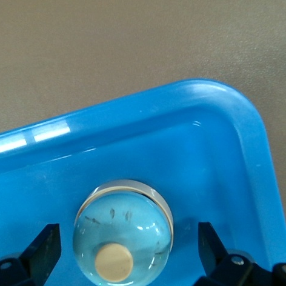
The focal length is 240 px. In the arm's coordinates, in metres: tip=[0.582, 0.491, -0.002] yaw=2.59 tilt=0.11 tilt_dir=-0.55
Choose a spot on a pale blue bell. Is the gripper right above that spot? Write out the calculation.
Pale blue bell: at (123, 229)
Going straight down, the gripper lands at: (129, 226)
Error right in the picture ≈ 0.004 m
Error up in the picture ≈ 0.018 m
Picture right, in the arm's axes = (cos(yaw), sin(yaw)) = (cos(2.59), sin(2.59)) = (-0.852, 0.524)
Picture up, in the arm's axes = (-sin(yaw), cos(yaw)) = (-0.524, -0.852)
Move = error right · picture right + error up · picture up = 0.004 · (-0.852, 0.524) + 0.018 · (-0.524, -0.852) = (-0.013, -0.013) m
Target = tip + move = (0.582, 0.491) + (-0.013, -0.013) = (0.569, 0.478) m
Length of the move = √((-0.013)² + (-0.013)²) = 0.018 m
Lined up (within 0.02 m)? 0.018 < 0.02, so yes
